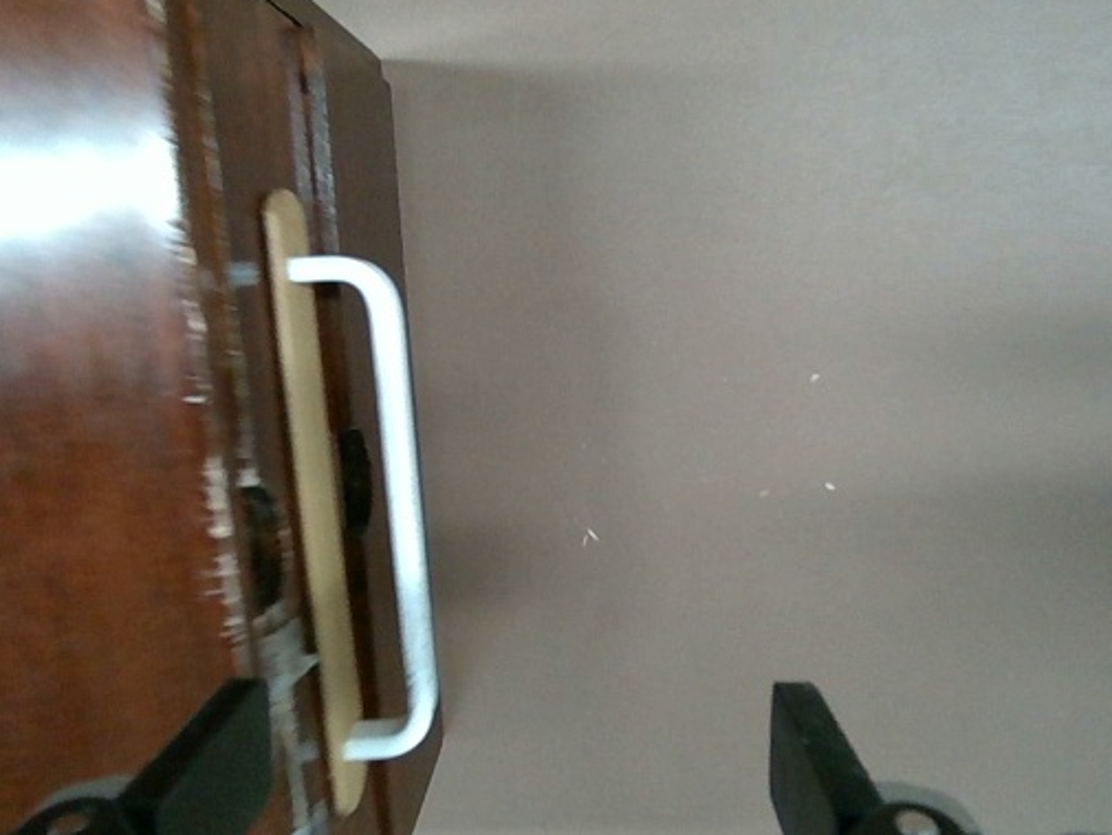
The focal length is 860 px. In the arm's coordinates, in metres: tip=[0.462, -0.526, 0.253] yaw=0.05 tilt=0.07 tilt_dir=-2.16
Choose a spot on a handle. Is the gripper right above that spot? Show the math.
Handle: at (386, 736)
Going straight down, the gripper lands at: (575, 450)
Offset right in the picture ≈ -0.057 m
Offset up in the picture ≈ -0.063 m
Picture right, in the arm's axes = (cos(yaw), sin(yaw)) = (cos(0.05), sin(0.05)) = (0.999, 0.050)
Picture up, in the arm's axes = (-sin(yaw), cos(yaw)) = (-0.050, 0.999)
Move = offset right × picture right + offset up × picture up = -0.057 × (0.999, 0.050) + (-0.063) × (-0.050, 0.999) = (-0.054, -0.066) m
Goal = tip + move = (0.462, -0.526) + (-0.054, -0.066) = (0.408, -0.592) m
Length of the move = √((-0.054)² + (-0.066)²) = 0.085 m
Lined up (within 0.02 m)? 0.085 ≥ 0.02, so no
